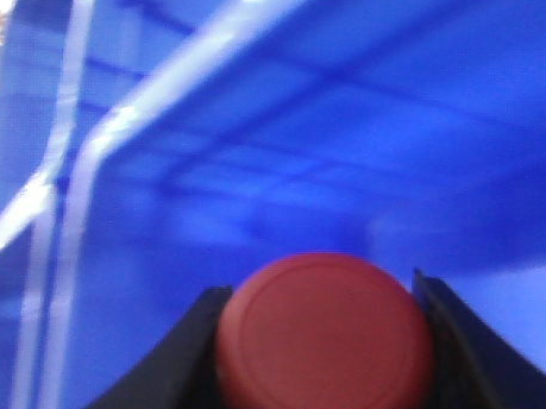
Operator: What is the true 3D distance from point 262,408 to point 421,36? Answer in a sentence.
Robot: I get 10.6 centimeters.
Operator: Can you tell how far point 421,36 is from the camera? Answer in a sentence.
Robot: Point 421,36 sits about 15.2 centimeters away.
Operator: What is the depth separation between point 500,114 and point 513,313, the farther of the two? Tell me briefly.
Robot: By about 5.0 centimeters.
Operator: So which is further, point 262,408 or point 70,139? Tell me briefly.
Robot: point 70,139
